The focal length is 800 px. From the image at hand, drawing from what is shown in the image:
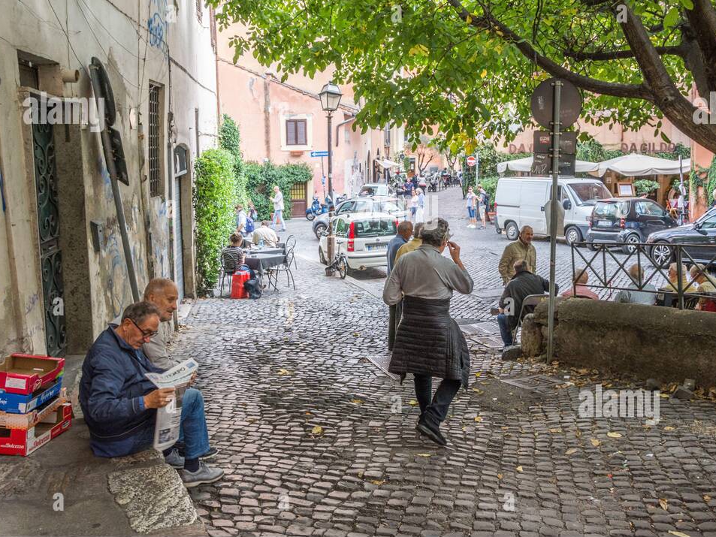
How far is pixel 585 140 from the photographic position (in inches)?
474

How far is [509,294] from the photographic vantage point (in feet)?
32.6

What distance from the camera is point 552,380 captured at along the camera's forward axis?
26.7ft

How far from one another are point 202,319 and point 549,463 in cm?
783

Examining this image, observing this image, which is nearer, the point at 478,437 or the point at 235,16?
the point at 478,437

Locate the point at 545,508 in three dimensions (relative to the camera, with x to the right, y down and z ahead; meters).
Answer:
(1.16, 1.48, 4.94)

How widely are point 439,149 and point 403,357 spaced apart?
5106 mm

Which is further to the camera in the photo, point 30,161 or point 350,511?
point 30,161

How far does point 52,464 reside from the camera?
4.74m

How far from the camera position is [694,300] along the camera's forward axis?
9083mm

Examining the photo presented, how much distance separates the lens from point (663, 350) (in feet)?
24.8

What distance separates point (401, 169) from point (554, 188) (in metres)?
67.3

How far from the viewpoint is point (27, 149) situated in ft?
19.2

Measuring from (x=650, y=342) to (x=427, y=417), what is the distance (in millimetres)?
2776

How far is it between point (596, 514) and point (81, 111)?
5246 millimetres

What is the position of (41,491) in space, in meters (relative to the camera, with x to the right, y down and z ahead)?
(-1.66, 1.17, 4.34)

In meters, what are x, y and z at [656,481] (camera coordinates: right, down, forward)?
(1.98, 1.41, 5.26)

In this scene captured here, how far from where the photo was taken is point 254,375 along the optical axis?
8.55m

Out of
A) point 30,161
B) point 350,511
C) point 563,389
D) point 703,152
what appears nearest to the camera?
point 350,511

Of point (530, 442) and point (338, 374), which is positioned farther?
point (338, 374)

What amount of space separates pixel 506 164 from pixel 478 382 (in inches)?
952

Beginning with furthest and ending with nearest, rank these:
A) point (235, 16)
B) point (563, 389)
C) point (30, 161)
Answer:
point (235, 16) > point (563, 389) > point (30, 161)

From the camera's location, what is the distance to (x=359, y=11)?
10819mm
